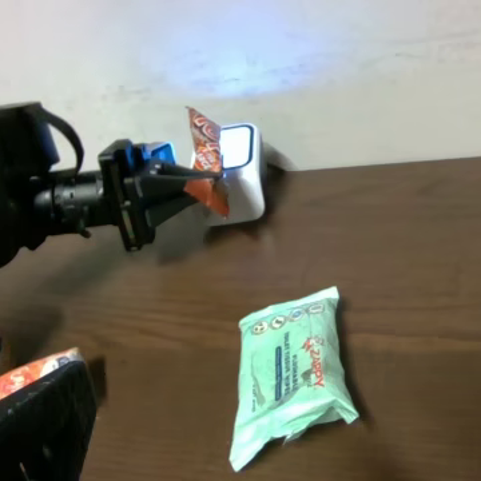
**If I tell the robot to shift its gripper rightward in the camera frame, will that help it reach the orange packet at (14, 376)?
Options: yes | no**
no

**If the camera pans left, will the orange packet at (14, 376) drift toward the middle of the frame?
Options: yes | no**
yes

